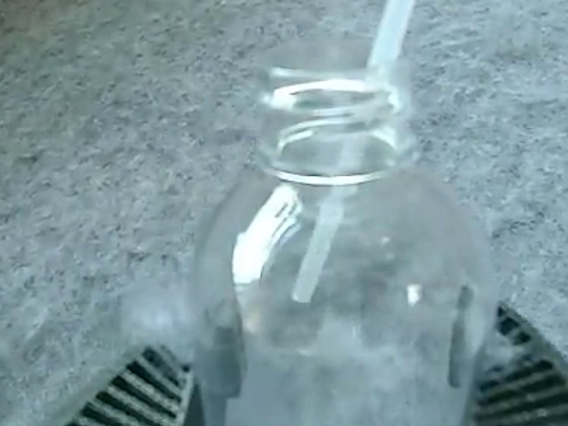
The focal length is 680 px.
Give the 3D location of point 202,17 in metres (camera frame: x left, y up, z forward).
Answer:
(0.043, 0.103, 0.354)

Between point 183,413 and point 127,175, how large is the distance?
0.192 meters

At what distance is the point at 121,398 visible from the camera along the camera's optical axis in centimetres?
10.5

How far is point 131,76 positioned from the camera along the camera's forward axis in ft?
1.081

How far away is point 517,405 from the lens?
99mm

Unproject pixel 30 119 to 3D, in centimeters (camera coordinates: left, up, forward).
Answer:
(11.9, 4.4, 31.8)

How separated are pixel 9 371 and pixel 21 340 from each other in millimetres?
12

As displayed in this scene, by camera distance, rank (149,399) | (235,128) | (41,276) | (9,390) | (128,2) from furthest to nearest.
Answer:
(128,2)
(235,128)
(41,276)
(9,390)
(149,399)

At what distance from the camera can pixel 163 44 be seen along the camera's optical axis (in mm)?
343

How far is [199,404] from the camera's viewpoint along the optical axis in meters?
0.113

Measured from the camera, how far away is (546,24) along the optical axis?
0.308m

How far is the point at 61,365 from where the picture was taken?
22.8 cm

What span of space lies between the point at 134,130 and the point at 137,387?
0.688 feet

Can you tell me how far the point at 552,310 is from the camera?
215mm

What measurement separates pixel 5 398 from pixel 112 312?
4.3 cm

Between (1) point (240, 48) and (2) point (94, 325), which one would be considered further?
(1) point (240, 48)

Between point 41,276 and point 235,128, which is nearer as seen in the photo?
point 41,276

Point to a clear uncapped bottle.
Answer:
[338,327]
